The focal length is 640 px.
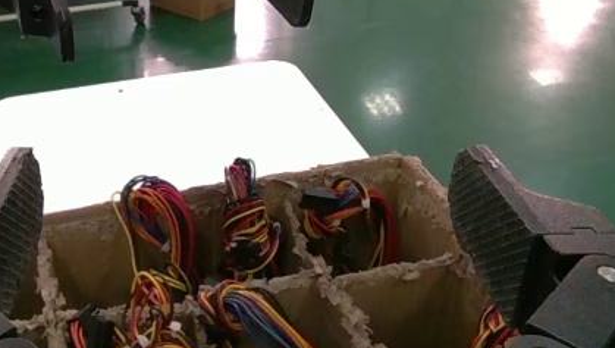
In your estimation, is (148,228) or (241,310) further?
(148,228)

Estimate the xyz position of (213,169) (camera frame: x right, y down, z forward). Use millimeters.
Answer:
(-140, -7, 933)

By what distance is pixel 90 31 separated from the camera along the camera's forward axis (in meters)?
2.95

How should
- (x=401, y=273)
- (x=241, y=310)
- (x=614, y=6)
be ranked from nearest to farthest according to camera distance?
(x=241, y=310)
(x=401, y=273)
(x=614, y=6)

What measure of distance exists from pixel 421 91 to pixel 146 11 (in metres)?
1.42

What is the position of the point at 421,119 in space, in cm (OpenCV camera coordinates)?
(41.3, -20.6, 247.6)

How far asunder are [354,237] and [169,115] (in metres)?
0.62

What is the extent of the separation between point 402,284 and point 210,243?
13.8 centimetres

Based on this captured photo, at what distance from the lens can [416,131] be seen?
2411 mm

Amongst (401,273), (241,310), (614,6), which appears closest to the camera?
(241,310)

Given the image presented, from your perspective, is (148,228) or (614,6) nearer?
(148,228)

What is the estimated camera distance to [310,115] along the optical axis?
1.08 metres

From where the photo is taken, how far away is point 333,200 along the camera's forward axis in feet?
1.49

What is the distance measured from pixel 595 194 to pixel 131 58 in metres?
1.85

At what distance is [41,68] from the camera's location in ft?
8.64

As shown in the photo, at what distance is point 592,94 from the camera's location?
2.69m

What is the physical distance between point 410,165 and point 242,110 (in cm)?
60.4

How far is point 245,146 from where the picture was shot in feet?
3.25

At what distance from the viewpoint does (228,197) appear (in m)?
0.46

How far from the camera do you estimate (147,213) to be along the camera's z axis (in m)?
0.45

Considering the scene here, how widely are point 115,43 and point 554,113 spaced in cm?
186.8

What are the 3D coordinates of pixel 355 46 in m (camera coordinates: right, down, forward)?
(0.210, -0.585, 2.964)
